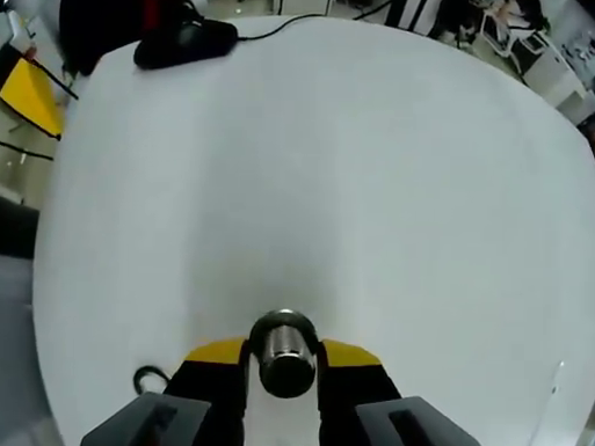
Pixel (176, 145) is 0 cm above the table.
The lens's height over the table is 14 cm.
